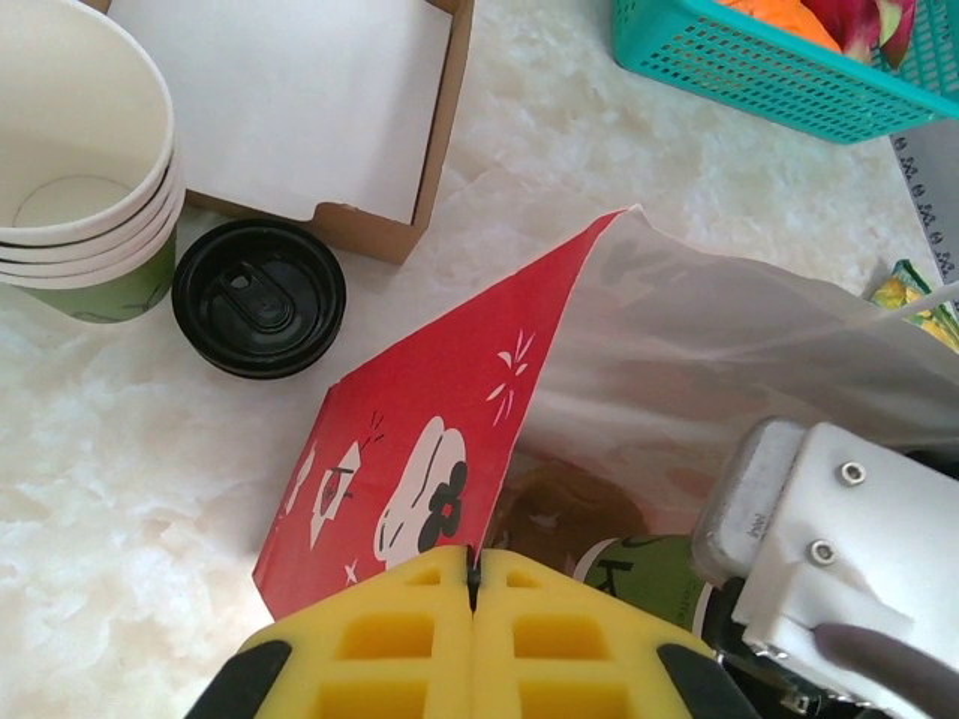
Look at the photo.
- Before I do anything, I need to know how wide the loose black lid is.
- Close to 9.0 cm.
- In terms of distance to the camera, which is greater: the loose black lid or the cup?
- the loose black lid
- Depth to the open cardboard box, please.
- The depth is 38.0 cm.
